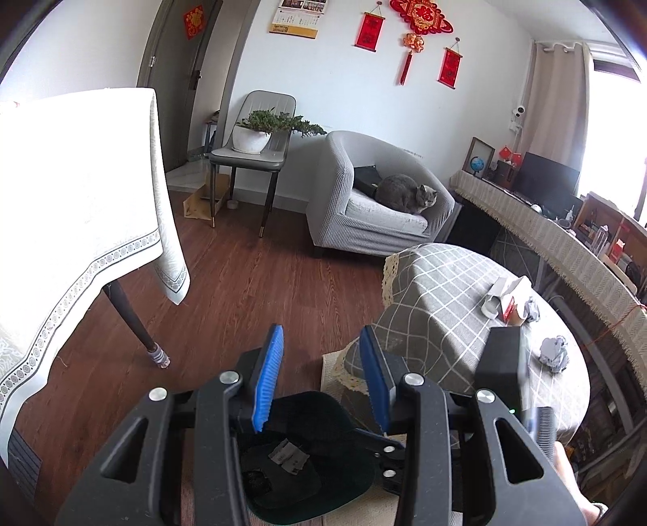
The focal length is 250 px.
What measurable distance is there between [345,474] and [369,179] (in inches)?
54.25

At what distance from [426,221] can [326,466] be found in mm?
1192

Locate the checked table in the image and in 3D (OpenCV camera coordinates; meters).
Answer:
(437, 291), at (0.170, 0.035, 0.337)

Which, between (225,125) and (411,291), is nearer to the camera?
(411,291)

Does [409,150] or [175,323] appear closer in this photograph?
[175,323]

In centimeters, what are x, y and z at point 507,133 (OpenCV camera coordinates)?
(151.7, -109.6, 137.2)

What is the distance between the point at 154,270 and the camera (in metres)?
0.433

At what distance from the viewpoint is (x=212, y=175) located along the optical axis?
3.901 ft

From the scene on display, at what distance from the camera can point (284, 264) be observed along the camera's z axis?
1.207 m

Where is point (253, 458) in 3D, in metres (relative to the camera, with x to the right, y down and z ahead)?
(-0.169, 0.470, 0.466)

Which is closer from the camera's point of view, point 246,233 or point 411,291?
point 411,291

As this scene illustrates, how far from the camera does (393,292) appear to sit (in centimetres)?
43.3

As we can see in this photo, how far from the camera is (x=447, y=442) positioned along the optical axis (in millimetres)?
49

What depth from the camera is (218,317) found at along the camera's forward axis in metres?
0.829

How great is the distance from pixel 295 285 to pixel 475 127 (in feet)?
5.699

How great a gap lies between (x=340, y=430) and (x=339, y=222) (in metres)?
0.903

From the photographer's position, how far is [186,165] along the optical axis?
2.213m

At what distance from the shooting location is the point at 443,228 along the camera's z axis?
65.57 inches

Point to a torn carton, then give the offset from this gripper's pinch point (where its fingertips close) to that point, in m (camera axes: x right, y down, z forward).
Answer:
[506, 297], offset (0.300, 0.013, 0.190)
